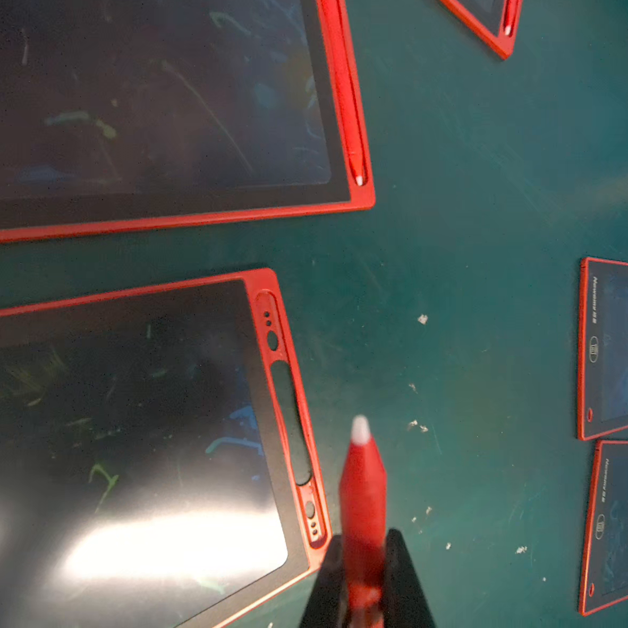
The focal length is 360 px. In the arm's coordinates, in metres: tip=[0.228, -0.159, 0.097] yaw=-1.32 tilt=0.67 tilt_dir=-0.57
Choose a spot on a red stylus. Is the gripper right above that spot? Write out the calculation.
Red stylus: at (362, 488)
Spot straight below the gripper: (274, 448)
Error right in the image ≈ -0.008 m (measured parallel to the ground, though from here the point appears right of the landing spot)
Error up in the image ≈ 0.020 m (measured parallel to the ground, though from here the point appears below the landing spot)
Image right, in the arm's axes = (cos(yaw), sin(yaw)) = (cos(-1.32), sin(-1.32)) = (0.248, -0.969)
Image up, in the arm's axes = (-sin(yaw), cos(yaw)) = (0.969, 0.248)
Move = error right × image right + error up × image up = -0.008 × (0.248, -0.969) + 0.020 × (0.969, 0.248) = (0.017, 0.013) m
Goal = tip + move = (0.228, -0.159) + (0.017, 0.013) = (0.245, -0.146) m
Length of the move = √(0.017² + 0.013²) = 0.021 m
Lined up (within 0.02 m)? 0.021 ≥ 0.02, so no
